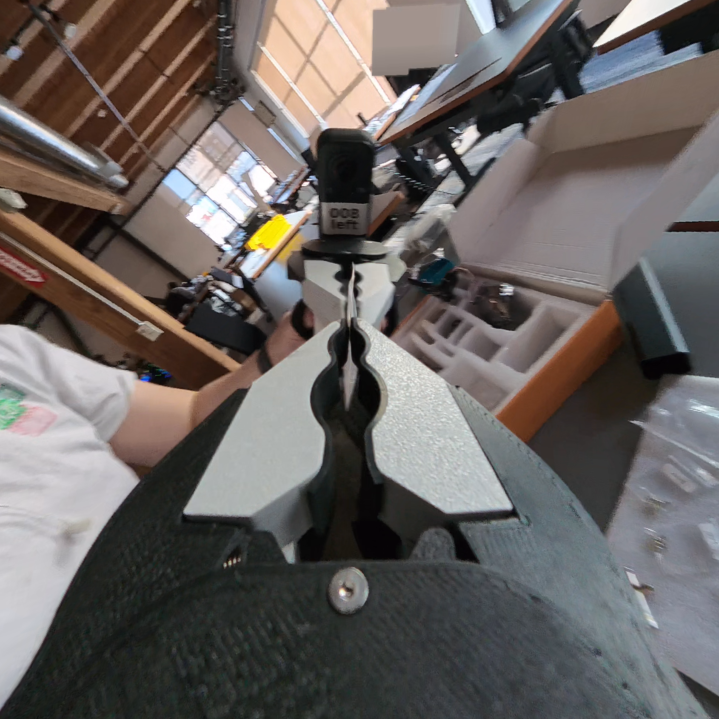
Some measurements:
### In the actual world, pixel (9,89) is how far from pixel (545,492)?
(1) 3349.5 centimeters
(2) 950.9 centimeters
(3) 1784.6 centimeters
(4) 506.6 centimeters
4

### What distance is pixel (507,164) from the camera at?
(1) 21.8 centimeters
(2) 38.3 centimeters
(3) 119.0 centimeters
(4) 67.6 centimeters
4

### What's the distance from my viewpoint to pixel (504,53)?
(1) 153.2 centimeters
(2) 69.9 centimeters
1

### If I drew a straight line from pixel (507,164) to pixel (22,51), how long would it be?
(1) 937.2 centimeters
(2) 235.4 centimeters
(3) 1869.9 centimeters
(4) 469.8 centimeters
4

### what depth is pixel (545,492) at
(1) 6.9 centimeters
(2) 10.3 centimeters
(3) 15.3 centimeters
1

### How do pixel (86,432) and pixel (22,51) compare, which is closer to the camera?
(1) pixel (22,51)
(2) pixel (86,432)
2

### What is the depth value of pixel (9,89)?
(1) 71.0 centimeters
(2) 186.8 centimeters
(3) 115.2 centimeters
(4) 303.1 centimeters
4

